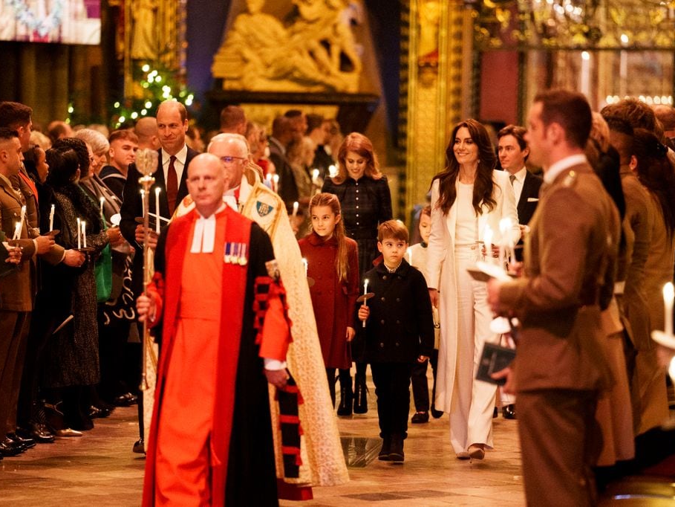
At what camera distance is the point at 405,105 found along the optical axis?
2794 centimetres

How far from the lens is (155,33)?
2704 cm

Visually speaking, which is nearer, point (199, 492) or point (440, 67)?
point (199, 492)

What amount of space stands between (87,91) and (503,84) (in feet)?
37.2

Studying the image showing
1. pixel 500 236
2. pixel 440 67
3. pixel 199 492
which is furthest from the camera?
pixel 440 67

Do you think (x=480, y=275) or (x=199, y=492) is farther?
(x=199, y=492)

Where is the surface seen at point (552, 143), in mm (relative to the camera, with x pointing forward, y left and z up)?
(6880, -799, 411)

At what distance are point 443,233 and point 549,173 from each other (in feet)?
16.7

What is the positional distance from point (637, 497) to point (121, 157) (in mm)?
7784

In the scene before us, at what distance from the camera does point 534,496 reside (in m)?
6.80

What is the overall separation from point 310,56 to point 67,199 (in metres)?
15.8

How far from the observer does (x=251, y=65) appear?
28292mm

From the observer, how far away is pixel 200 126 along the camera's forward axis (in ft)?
90.4

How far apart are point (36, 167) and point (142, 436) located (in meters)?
2.17

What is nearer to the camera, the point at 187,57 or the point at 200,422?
the point at 200,422

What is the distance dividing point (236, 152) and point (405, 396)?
9.61 feet

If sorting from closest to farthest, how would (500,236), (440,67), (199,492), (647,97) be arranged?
(199,492), (500,236), (440,67), (647,97)

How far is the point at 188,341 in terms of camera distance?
862 centimetres

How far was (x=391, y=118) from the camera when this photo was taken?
2888 centimetres

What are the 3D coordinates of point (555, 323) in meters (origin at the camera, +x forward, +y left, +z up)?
(6.81, -0.80, -0.26)

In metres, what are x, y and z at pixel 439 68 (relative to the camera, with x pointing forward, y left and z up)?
(27.81, -1.53, 2.78)

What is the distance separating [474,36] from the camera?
2789cm

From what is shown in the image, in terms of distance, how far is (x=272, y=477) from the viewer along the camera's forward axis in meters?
8.69
